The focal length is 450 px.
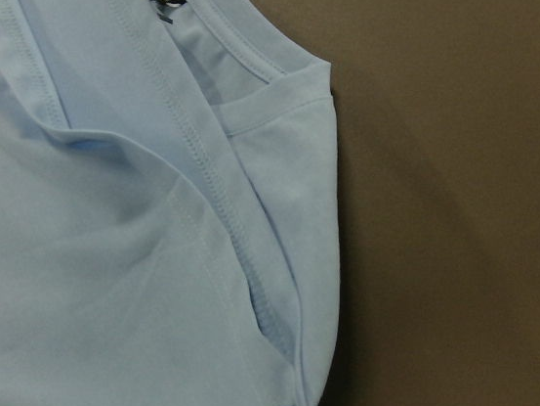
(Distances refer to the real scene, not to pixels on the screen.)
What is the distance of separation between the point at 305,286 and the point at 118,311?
0.295 ft

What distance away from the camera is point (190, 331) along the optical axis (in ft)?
0.66

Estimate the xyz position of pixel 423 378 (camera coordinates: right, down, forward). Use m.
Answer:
(0.068, 0.078, 0.205)

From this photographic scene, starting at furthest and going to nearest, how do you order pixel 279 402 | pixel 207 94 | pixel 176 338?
pixel 207 94
pixel 176 338
pixel 279 402

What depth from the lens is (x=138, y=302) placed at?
0.21 metres

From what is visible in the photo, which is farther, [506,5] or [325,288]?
[506,5]

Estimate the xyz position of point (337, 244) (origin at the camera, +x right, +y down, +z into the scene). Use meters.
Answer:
(0.029, 0.018, 0.197)

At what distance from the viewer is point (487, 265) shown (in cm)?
20.5

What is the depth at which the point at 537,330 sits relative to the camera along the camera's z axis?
0.20 meters

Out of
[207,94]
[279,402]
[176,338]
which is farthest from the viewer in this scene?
[207,94]

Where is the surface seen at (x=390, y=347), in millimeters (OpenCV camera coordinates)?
(55, 66, 208)

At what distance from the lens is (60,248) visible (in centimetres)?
22.5

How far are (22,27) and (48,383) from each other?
19.0 centimetres

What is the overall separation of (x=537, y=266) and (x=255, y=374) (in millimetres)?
132

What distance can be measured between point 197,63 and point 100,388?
6.42 inches

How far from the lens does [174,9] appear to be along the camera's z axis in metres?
0.24

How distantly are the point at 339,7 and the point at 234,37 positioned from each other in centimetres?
5.5

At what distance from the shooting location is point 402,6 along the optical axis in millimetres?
223

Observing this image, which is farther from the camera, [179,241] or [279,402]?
[179,241]

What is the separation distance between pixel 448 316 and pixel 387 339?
0.03 metres

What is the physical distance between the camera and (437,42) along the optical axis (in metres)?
0.22

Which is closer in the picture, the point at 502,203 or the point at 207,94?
the point at 502,203

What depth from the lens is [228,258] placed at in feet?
0.67
